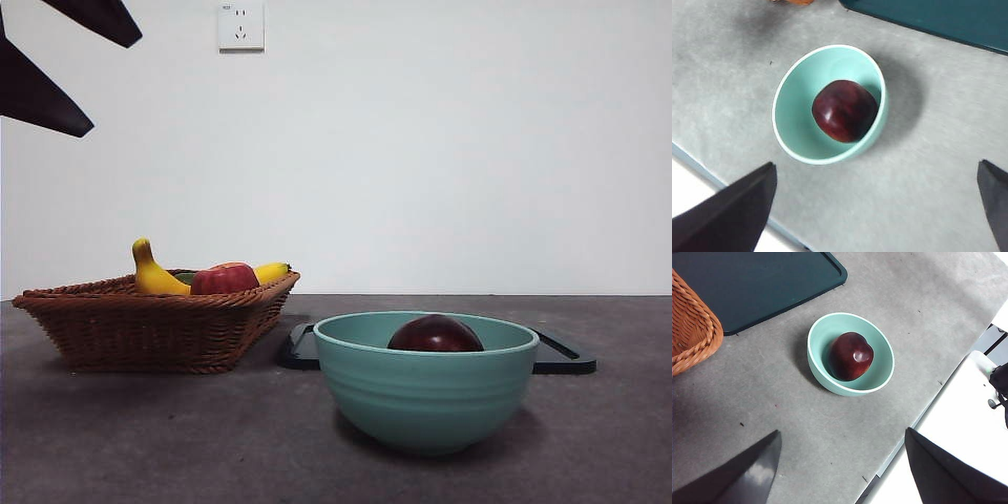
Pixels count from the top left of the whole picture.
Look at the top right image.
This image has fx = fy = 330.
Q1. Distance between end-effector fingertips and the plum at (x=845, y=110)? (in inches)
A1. 7.3 in

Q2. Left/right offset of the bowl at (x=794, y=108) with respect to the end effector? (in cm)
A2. left by 8.8 cm

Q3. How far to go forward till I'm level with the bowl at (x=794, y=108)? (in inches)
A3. 8.4 in

